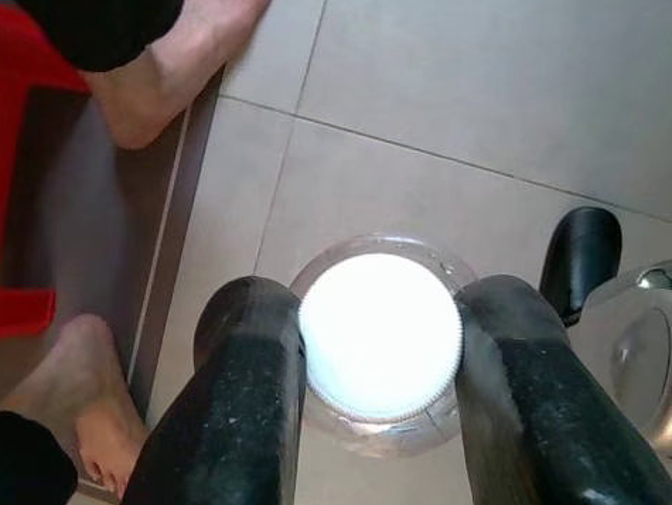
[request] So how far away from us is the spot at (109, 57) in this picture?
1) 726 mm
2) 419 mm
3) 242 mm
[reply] 2
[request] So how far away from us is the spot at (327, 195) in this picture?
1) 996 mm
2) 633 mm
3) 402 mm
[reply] 2
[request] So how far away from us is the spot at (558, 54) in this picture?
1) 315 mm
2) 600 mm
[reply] 2
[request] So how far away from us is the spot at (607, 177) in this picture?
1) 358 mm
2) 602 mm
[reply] 2
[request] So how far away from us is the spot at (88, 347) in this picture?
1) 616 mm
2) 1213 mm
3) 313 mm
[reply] 1
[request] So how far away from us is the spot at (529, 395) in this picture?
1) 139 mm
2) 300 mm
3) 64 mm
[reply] 3
